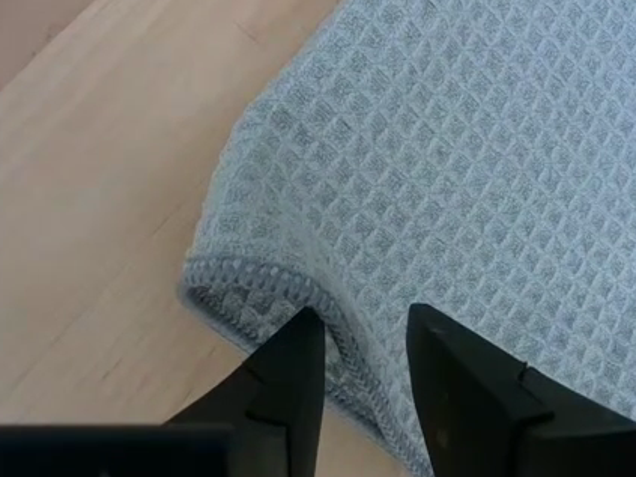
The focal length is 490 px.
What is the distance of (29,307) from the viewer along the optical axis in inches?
4.39

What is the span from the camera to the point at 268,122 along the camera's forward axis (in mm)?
113

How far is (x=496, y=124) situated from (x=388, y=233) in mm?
47

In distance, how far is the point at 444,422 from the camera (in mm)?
80

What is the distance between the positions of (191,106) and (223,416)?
3.29 inches

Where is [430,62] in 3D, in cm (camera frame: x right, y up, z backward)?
(3.0, 4.7, -13.1)

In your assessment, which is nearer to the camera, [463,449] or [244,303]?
[463,449]

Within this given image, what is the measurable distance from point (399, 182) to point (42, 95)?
87 mm

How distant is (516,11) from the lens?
0.455ft

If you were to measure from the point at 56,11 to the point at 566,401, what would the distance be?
12.9cm

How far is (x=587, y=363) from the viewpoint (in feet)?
0.447

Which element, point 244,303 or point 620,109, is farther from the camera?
point 620,109

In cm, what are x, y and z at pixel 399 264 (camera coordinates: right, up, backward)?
(2.0, -0.7, -12.3)

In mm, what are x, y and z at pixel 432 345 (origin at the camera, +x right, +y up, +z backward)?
(20, -19, -85)

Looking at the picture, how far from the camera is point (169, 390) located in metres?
0.119

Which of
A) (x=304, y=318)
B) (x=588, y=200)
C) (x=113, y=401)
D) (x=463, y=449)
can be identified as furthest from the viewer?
(x=588, y=200)

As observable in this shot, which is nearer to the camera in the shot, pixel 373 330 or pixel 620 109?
pixel 373 330

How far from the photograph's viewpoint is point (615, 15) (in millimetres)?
147

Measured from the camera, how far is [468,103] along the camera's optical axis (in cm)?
13.5

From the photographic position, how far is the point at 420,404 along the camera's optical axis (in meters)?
0.093

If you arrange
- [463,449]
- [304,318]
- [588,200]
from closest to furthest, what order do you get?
1. [463,449]
2. [304,318]
3. [588,200]

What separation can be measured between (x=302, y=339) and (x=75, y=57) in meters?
0.085

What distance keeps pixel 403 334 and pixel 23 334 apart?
3.55 inches
